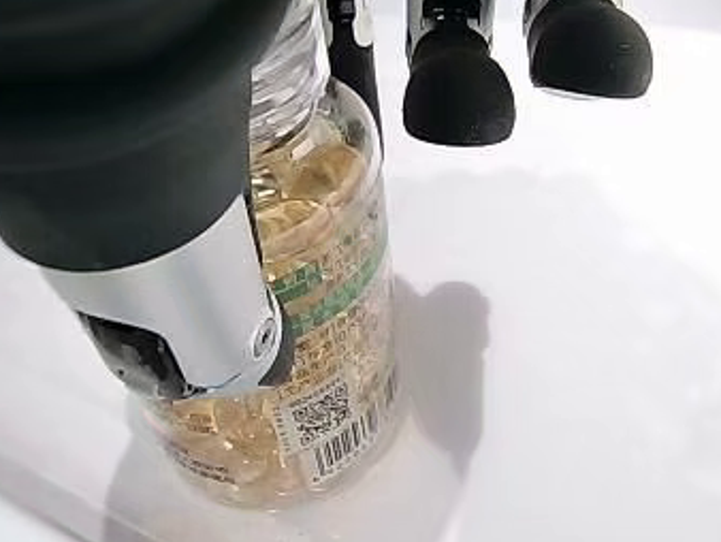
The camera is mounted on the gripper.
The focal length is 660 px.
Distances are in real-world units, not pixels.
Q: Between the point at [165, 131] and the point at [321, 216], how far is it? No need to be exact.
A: 4 cm.
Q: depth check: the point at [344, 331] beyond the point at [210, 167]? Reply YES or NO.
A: YES.
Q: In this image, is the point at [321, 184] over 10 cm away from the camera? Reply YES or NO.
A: NO.
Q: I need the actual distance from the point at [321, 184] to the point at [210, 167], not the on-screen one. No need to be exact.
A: 4 cm.
